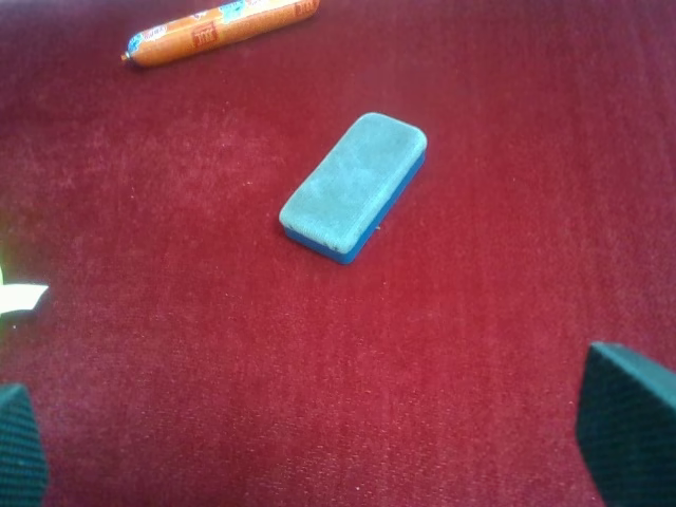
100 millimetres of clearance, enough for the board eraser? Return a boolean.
true

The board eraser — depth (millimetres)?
433

